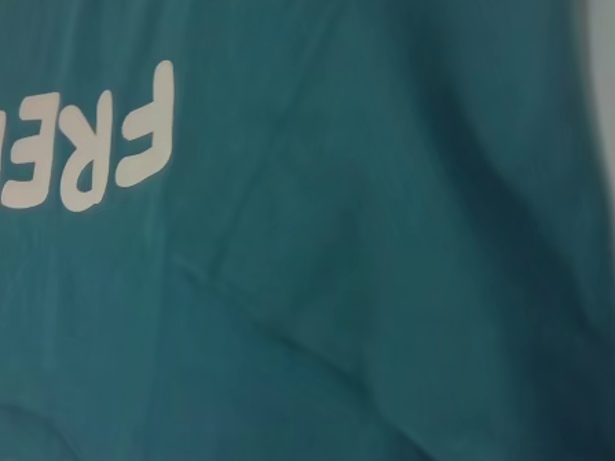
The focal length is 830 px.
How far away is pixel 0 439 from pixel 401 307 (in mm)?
195

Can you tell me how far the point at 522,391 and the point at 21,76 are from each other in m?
0.284

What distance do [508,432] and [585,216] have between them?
58 millimetres

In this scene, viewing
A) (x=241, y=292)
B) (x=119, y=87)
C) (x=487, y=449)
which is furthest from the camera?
(x=119, y=87)

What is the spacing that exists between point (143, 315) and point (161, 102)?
84mm

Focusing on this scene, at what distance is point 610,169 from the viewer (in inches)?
8.56

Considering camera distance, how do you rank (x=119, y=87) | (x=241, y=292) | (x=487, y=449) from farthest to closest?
(x=119, y=87) → (x=241, y=292) → (x=487, y=449)

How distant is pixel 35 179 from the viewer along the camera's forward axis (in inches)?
14.47

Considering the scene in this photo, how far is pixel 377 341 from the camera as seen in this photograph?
243mm

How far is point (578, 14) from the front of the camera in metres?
0.228

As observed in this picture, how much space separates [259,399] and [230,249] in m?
0.053

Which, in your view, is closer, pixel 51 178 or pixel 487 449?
pixel 487 449

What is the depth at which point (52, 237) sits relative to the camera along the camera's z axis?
0.350 m

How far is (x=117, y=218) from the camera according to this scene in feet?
1.075

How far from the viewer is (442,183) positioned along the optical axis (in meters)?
0.240

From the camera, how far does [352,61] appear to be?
0.889 feet

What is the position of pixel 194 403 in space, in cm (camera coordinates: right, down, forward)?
(-3.8, 5.9, 28.2)

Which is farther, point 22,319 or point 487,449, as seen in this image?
point 22,319

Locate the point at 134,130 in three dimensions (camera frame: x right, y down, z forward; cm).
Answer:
(-7.0, -4.1, 33.3)

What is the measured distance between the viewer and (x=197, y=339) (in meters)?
0.287

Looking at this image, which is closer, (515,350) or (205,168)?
(515,350)

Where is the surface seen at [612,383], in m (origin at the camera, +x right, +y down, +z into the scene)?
(0.073, 0.037, 0.205)

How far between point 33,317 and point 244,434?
0.127 metres
